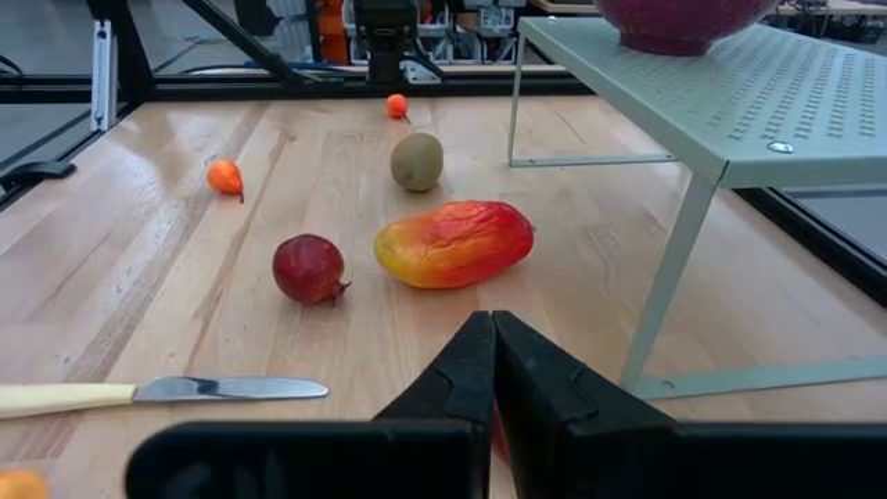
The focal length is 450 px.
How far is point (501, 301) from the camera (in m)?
0.332
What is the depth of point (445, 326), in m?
0.312
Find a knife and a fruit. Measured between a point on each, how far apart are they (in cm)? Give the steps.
Knife: at (25, 399), depth ≈ 24.6 cm
Fruit: at (453, 244), depth ≈ 31.9 cm
Difference across the image ≈ 25.5 cm
Depth difference = 31.9 − 24.6 = 7.3 cm
Distance = √(difference across the image² + depth difference²) = √(25.5² + 7.3²) = 26.5 cm
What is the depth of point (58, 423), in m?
0.244
